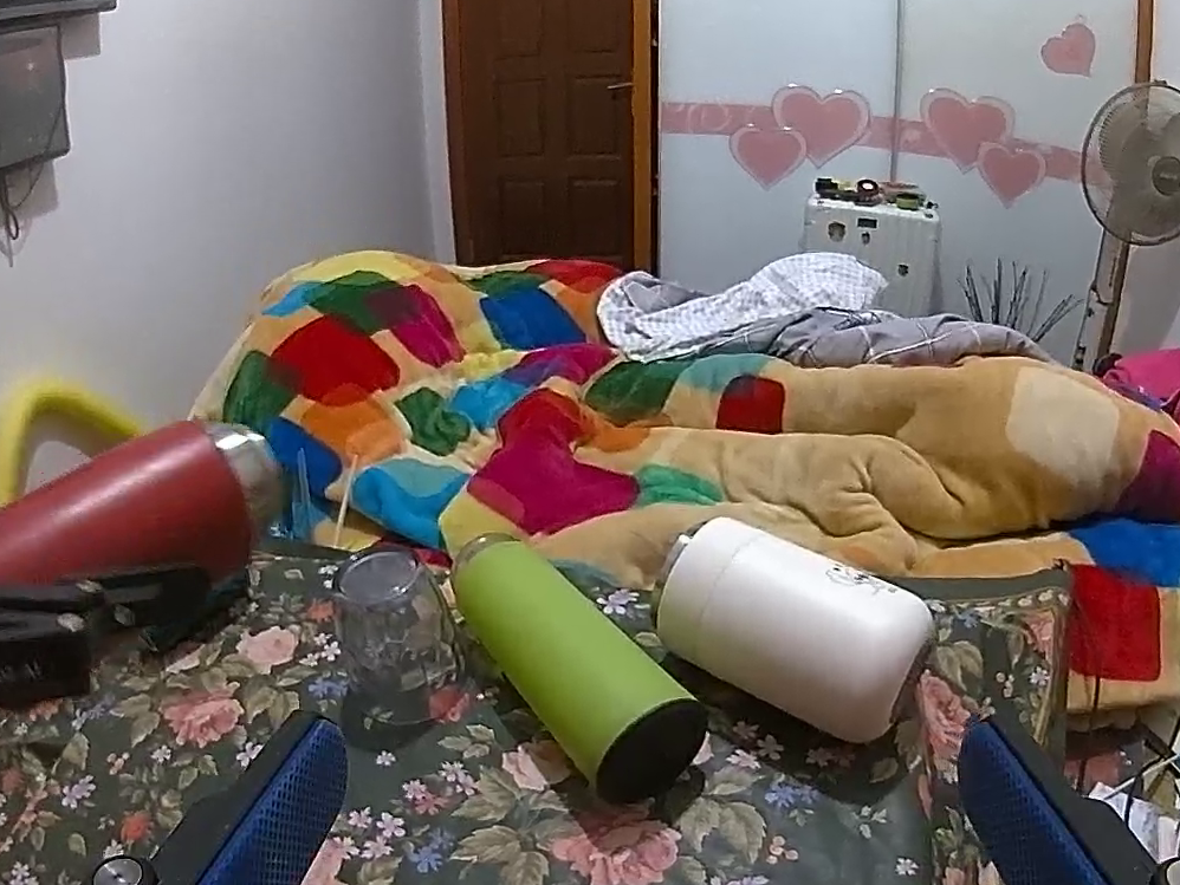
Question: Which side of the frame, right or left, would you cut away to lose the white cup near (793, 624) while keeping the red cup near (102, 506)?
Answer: Right

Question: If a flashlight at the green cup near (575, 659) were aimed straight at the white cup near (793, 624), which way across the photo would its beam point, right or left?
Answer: Right

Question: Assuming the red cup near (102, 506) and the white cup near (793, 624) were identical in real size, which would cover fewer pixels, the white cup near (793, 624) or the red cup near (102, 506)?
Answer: The white cup

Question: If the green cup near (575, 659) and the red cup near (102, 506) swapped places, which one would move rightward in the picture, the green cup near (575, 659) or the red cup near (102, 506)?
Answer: The red cup

